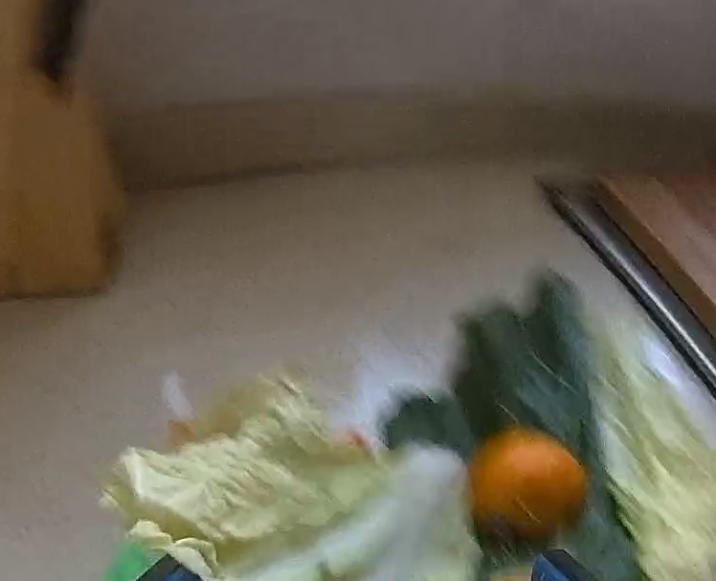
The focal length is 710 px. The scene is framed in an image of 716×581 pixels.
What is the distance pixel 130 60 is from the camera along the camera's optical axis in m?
0.367

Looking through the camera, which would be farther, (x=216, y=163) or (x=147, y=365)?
(x=216, y=163)

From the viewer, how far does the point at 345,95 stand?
0.415m

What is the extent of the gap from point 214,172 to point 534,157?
205 mm

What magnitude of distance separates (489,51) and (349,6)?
0.094 m

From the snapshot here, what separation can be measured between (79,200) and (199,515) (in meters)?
0.205

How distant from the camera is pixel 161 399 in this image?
0.909ft

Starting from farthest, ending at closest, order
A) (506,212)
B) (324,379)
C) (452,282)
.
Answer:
(506,212) > (452,282) > (324,379)

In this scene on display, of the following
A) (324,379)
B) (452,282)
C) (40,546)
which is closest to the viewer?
(40,546)

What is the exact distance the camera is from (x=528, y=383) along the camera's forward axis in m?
0.270

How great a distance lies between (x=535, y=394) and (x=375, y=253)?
127 millimetres

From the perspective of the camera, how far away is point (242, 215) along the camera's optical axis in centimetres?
38.3

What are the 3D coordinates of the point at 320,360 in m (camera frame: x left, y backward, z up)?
(0.016, -0.299, -0.029)

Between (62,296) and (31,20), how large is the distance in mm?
133

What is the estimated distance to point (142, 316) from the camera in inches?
12.49

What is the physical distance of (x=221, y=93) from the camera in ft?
1.291

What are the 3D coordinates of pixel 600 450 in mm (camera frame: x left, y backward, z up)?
(-91, -252, -58)

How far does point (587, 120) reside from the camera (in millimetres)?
463

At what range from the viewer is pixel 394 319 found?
1.059ft

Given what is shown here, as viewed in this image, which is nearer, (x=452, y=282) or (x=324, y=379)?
(x=324, y=379)

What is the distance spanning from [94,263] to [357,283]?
0.413 ft

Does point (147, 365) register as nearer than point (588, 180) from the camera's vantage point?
Yes

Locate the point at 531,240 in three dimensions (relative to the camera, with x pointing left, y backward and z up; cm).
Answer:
(-9.3, -37.9, 2.8)
